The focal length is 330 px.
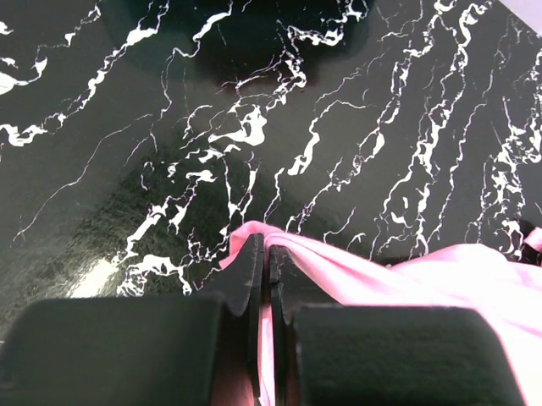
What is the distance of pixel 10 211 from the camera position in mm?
218

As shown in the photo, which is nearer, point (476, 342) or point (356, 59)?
point (476, 342)

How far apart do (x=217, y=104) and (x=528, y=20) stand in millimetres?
482

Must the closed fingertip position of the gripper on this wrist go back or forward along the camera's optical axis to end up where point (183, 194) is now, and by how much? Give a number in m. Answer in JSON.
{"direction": "forward", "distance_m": 0.108}

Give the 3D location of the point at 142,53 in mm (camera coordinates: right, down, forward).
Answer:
(-109, -129, 276)

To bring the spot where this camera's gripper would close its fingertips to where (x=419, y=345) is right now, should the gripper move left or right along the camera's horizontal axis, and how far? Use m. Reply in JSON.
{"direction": "right", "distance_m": 0.016}

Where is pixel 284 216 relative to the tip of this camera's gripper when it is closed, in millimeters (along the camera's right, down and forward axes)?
(13, -10, 128)

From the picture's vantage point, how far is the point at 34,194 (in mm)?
225

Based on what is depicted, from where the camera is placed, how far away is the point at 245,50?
309mm

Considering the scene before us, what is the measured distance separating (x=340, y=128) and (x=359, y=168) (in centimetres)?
4.3

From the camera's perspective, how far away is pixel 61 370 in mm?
30

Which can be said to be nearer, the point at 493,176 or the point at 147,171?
the point at 147,171

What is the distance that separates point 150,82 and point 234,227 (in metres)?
0.139

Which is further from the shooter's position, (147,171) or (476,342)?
(147,171)

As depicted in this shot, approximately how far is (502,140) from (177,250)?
0.389 metres

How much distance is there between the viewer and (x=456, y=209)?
13.32 inches

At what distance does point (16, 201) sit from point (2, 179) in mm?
18

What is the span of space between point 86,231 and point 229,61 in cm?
18.9

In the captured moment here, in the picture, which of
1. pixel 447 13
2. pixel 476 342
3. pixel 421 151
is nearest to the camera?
pixel 476 342

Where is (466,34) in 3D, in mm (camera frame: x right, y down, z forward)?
(250, -221, 420)

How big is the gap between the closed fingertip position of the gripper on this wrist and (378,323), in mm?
117

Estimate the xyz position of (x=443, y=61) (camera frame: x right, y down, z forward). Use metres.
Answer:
(0.205, -0.174, 0.392)

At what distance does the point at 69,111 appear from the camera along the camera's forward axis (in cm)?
24.6

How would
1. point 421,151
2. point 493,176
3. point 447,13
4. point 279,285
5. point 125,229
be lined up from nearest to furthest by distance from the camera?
point 279,285 < point 125,229 < point 421,151 < point 493,176 < point 447,13

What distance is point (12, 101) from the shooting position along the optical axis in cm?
23.6

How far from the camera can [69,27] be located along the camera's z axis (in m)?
0.263

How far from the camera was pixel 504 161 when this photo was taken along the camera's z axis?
0.380m
